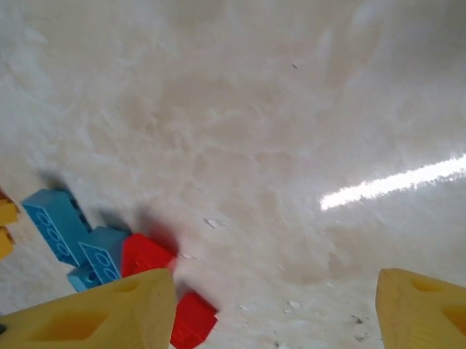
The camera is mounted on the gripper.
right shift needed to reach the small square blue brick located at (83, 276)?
nope
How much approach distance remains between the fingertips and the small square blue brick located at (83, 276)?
~14.6 centimeters
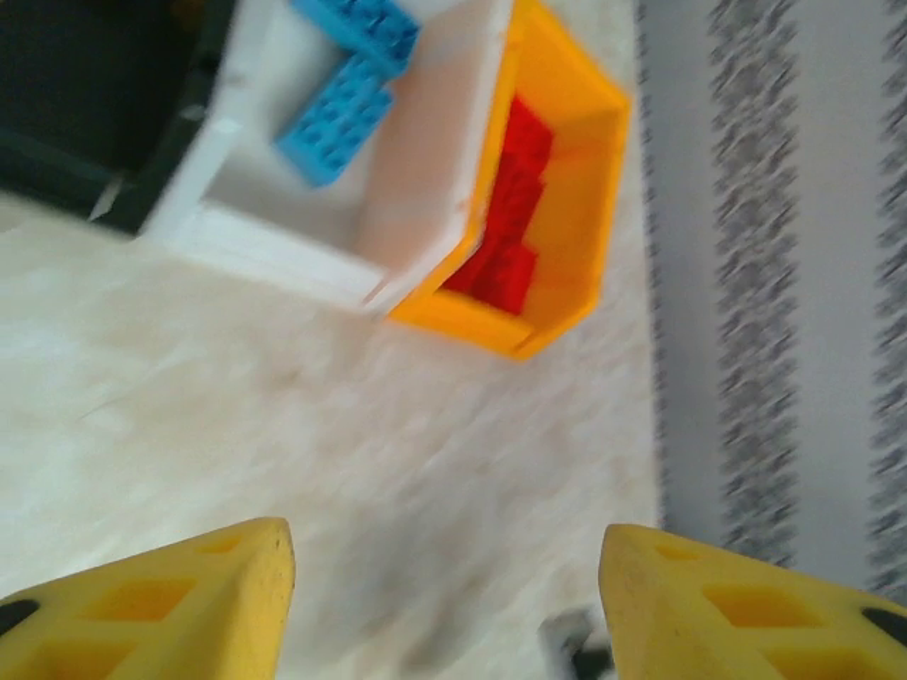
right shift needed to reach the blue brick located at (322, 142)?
nope
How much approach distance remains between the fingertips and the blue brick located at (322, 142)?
~21.9 centimeters
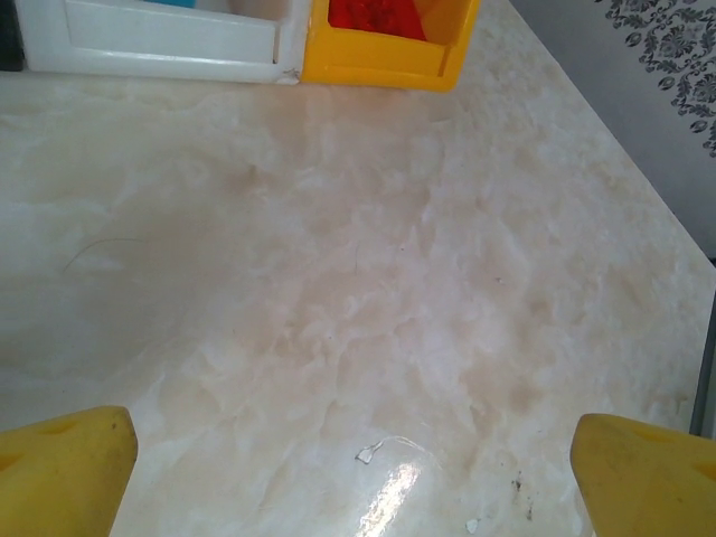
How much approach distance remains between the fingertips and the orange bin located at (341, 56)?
~20.0 centimeters
